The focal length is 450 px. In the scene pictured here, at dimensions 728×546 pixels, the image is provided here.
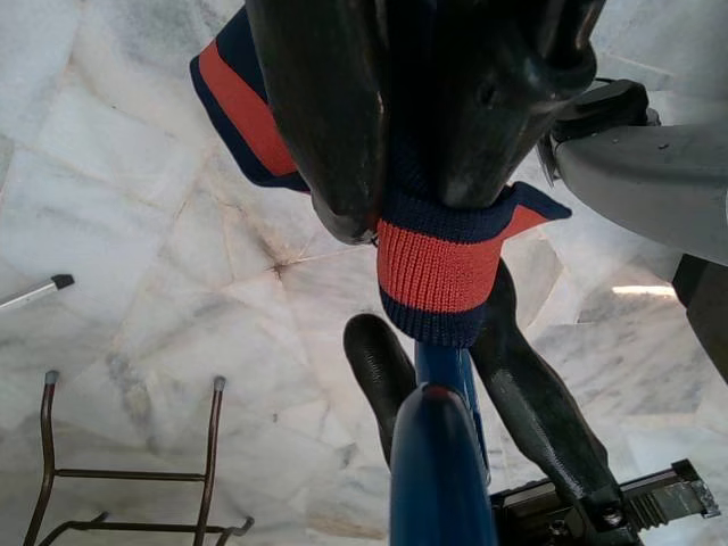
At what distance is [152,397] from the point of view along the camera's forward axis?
1135mm

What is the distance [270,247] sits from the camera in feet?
2.988

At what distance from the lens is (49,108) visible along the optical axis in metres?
0.768

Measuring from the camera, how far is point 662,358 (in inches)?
42.17

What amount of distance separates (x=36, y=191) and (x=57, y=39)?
0.286 metres

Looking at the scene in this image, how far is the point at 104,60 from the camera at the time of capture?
730mm

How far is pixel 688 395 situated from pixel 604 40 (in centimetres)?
91.2

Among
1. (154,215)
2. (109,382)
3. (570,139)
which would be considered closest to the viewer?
(570,139)

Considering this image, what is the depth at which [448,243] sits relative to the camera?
7.6cm

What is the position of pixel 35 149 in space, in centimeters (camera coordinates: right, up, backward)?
(-59.4, 23.9, -80.6)

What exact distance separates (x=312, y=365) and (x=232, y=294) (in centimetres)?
26.2

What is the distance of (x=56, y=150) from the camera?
0.807 m

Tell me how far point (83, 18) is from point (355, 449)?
1.125 metres

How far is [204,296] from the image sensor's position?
0.971 meters

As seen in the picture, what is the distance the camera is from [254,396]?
1140mm

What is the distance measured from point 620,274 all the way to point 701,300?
0.149 meters

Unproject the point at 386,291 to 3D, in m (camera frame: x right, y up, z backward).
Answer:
(0.004, -0.002, -0.088)

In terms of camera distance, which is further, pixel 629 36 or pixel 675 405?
pixel 675 405

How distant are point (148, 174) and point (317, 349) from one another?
0.514 metres

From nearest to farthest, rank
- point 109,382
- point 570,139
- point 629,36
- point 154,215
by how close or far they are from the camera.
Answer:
point 570,139
point 629,36
point 154,215
point 109,382

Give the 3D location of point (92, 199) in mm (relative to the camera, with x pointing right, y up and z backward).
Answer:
(-521, 157, -856)

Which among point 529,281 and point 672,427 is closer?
point 529,281
